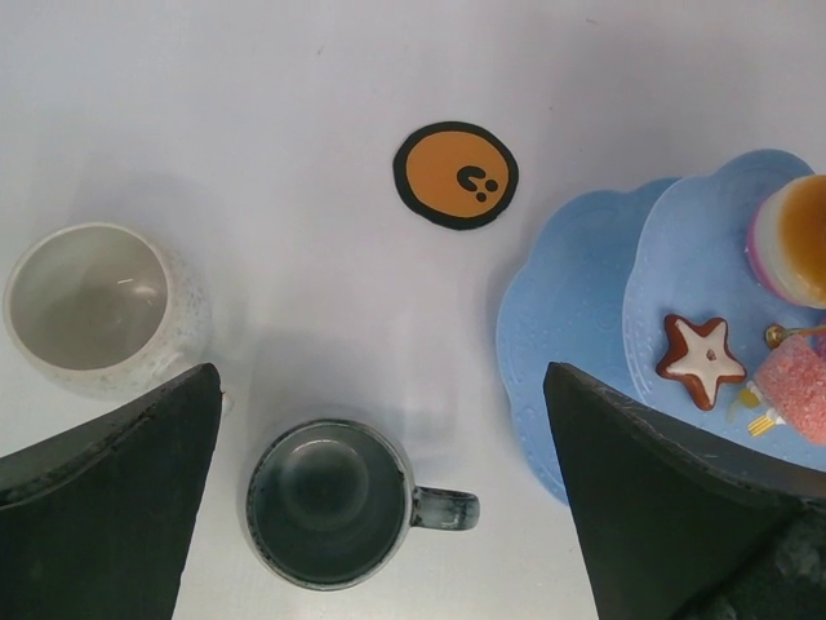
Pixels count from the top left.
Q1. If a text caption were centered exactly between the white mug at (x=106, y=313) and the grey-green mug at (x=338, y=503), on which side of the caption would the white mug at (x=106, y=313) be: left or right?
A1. Left

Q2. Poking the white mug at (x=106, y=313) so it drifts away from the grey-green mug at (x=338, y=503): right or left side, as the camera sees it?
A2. Right

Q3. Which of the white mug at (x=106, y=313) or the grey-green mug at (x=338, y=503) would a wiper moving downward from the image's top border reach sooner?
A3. The white mug

